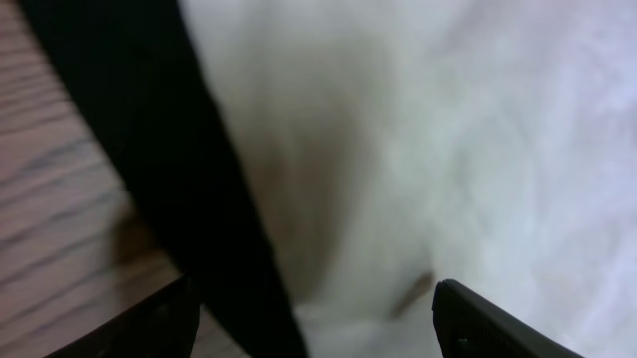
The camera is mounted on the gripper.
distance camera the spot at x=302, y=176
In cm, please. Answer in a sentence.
Measured from the camera, the spot at x=302, y=176 is 12.0 centimetres away.

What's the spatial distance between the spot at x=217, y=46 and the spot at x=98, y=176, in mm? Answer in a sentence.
Taking depth into account, the spot at x=217, y=46 and the spot at x=98, y=176 are 62 millimetres apart.

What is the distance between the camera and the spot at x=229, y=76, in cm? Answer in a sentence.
The estimated depth of the spot at x=229, y=76 from the camera is 11.4 centimetres.

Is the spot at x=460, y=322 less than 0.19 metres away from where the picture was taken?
yes

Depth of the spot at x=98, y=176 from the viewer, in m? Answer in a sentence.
In this image, the depth of the spot at x=98, y=176 is roughly 0.112 metres.

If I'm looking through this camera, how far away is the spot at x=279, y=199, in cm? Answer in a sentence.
The z-distance from the camera to the spot at x=279, y=199 is 12.0 centimetres.

